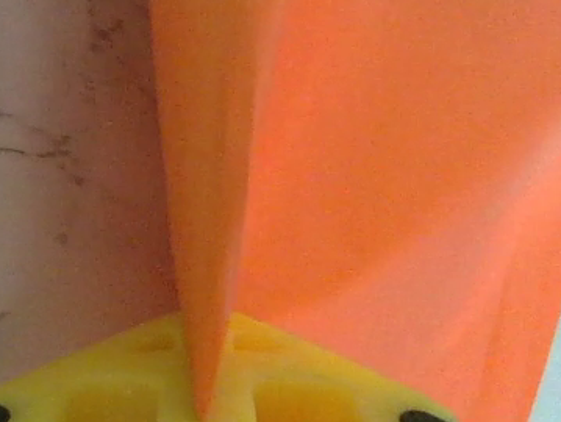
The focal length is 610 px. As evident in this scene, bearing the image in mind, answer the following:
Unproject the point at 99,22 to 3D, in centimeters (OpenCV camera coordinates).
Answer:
(-3.0, -3.1, 9.6)

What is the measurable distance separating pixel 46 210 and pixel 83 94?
20 mm

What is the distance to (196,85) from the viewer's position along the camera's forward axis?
0.078 meters

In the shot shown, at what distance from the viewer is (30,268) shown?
9.1 centimetres

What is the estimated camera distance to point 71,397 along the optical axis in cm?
6.9

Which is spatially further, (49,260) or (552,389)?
(552,389)

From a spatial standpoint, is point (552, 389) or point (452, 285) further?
point (552, 389)

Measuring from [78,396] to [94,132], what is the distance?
0.046 meters

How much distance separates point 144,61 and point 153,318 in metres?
0.053

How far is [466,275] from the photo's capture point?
23.5cm

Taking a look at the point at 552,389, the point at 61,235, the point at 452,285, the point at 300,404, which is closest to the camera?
the point at 300,404

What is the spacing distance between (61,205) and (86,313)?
0.86 inches

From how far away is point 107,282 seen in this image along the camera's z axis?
0.110 meters

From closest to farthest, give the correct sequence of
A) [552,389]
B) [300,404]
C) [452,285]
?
1. [300,404]
2. [452,285]
3. [552,389]

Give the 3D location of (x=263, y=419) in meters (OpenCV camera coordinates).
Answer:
(-0.002, 0.024, 0.075)

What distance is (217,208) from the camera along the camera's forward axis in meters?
0.077

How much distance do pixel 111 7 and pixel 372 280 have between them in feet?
0.355

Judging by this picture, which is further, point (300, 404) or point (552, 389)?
point (552, 389)

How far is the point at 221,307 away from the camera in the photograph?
0.249 feet

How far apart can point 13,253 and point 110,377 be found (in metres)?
0.028

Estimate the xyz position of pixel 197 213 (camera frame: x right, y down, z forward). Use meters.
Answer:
(-0.011, 0.000, 0.078)

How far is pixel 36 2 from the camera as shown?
82 millimetres

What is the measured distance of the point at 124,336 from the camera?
81mm
